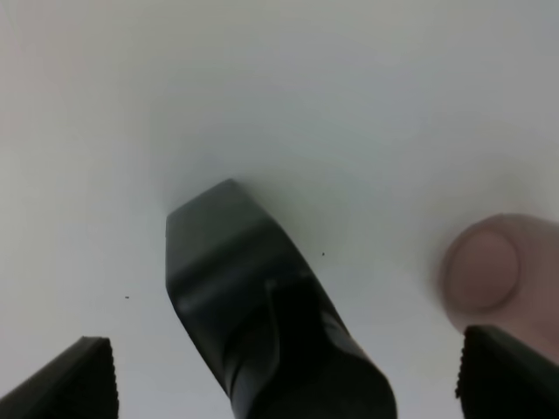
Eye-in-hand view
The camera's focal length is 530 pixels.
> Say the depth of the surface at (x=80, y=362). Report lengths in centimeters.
9.9
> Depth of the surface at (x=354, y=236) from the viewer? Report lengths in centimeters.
24.0
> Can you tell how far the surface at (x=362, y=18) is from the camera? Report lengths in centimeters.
22.4
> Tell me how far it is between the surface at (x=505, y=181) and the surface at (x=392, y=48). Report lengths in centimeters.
8.4
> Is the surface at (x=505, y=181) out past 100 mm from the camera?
Yes.
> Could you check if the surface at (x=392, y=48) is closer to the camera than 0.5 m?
Yes.
